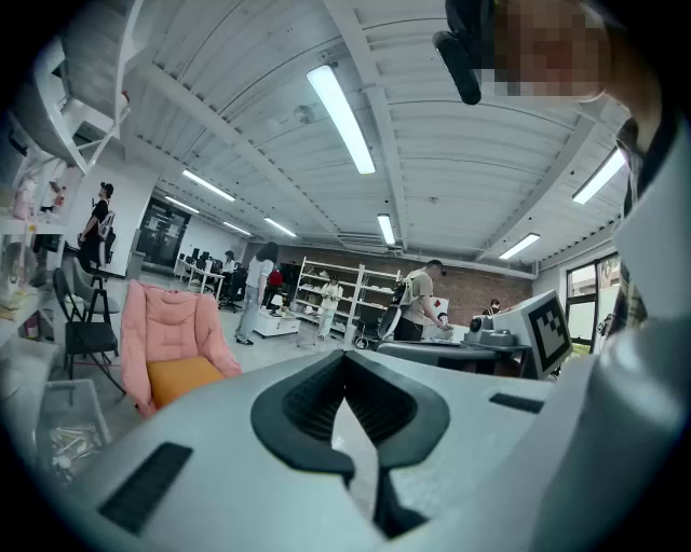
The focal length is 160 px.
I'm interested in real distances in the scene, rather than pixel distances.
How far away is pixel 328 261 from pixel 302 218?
1.62 m

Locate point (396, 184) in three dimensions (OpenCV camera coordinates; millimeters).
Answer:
(746, -1221, 2040)

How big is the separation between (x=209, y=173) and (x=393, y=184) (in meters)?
3.79

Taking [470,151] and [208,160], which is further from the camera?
[208,160]

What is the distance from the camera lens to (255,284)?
221.8 cm

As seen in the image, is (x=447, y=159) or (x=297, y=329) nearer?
(x=447, y=159)

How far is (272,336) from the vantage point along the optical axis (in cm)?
285.6

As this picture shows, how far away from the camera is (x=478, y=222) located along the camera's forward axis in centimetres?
247.9

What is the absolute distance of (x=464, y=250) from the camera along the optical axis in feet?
12.22

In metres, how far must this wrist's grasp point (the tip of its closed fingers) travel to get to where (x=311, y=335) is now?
3.87

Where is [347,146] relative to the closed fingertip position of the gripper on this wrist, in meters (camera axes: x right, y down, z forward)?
(0.033, -1.316, 1.270)

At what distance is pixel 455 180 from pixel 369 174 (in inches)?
48.31

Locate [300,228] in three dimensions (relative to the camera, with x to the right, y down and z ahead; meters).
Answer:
(-1.412, -1.487, 5.225)

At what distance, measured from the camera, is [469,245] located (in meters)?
3.45

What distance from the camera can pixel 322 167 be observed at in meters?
2.28

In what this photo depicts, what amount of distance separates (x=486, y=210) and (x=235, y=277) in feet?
17.71

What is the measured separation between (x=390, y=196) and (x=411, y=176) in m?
0.65

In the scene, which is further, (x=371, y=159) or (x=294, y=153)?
(x=294, y=153)

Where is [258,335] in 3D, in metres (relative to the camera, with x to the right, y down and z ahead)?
(-1.556, 1.174, 2.692)

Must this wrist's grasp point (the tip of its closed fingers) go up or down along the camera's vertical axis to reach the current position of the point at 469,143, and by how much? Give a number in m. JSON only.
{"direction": "up", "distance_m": 1.433}

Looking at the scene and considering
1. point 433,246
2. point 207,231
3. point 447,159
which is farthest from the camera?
point 207,231

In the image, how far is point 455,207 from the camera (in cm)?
234.3

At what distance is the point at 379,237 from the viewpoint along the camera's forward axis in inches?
170.71

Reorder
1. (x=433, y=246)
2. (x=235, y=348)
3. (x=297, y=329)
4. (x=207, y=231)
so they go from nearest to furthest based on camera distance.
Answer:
(x=235, y=348) < (x=297, y=329) < (x=433, y=246) < (x=207, y=231)

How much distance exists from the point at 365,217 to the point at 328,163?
1702mm

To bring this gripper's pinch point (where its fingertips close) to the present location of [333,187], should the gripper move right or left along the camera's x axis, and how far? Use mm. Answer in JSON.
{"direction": "left", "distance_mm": 189}

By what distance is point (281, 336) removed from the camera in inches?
117.58
